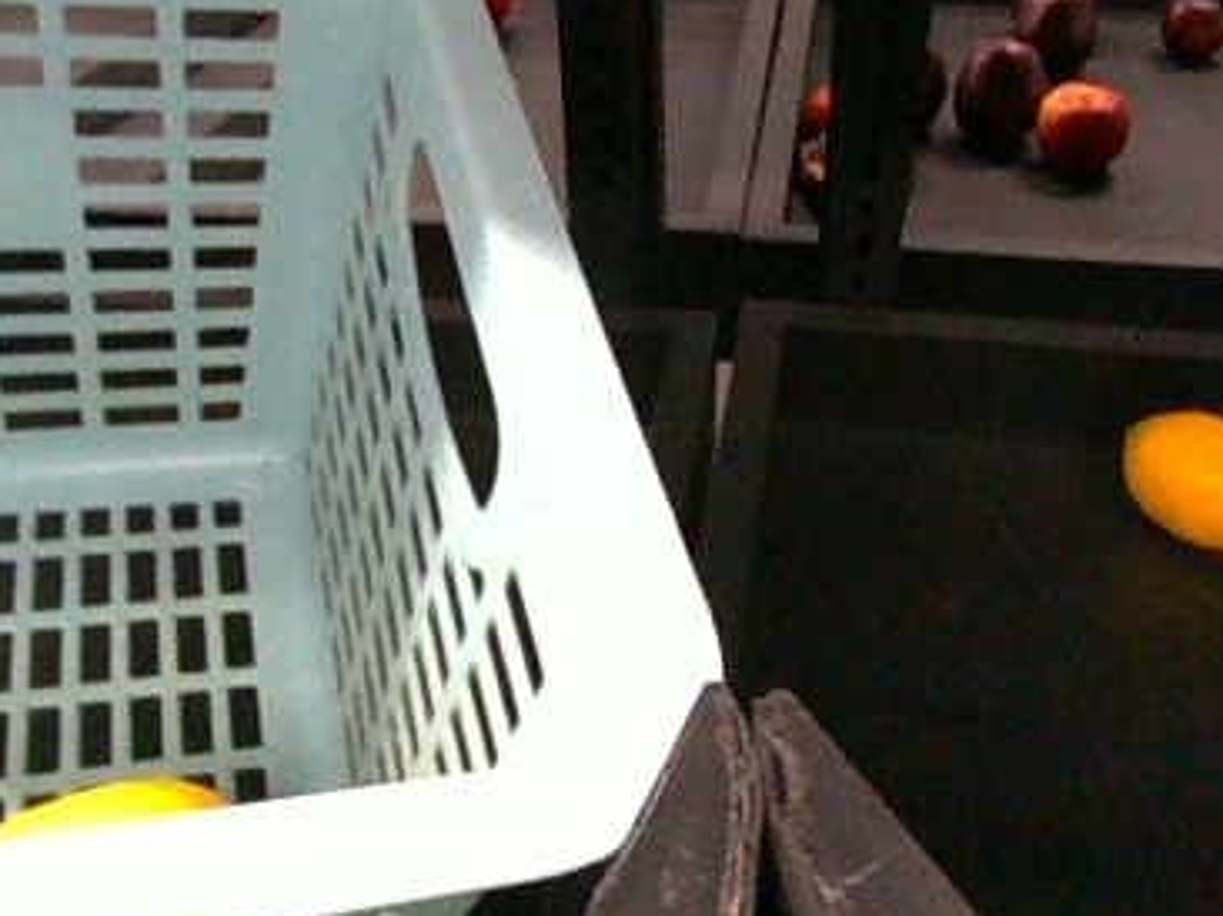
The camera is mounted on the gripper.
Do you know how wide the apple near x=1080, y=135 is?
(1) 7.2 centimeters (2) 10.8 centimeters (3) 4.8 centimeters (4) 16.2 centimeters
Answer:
1
